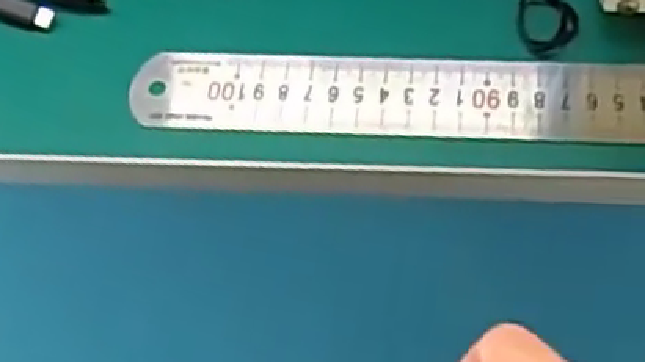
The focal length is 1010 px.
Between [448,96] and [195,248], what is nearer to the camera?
[448,96]

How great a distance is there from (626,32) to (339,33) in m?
0.128

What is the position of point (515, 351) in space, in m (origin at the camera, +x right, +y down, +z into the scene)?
(0.052, 0.046, 0.269)

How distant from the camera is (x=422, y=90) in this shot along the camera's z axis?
15.54 inches

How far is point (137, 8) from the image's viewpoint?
437mm

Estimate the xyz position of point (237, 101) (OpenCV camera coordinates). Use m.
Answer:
(-0.034, -0.032, 0.400)

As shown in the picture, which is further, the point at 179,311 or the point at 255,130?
the point at 179,311

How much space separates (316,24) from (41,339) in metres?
1.376

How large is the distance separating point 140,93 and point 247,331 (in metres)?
1.344

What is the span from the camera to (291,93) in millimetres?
400

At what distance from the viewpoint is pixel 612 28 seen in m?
0.399

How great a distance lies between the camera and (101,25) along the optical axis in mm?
431

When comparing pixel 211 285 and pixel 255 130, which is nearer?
pixel 255 130

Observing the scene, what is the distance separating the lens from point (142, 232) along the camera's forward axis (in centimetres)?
166.7

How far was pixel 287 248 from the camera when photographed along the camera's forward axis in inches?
66.16

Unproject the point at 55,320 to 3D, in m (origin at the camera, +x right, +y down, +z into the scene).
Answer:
(-0.446, 0.233, 1.694)

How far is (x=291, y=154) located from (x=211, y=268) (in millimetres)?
1318

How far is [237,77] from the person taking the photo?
40.6 cm

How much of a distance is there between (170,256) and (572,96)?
134.8cm

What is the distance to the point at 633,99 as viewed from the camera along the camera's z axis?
1.258ft

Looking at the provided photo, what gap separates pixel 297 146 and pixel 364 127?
2.8 centimetres
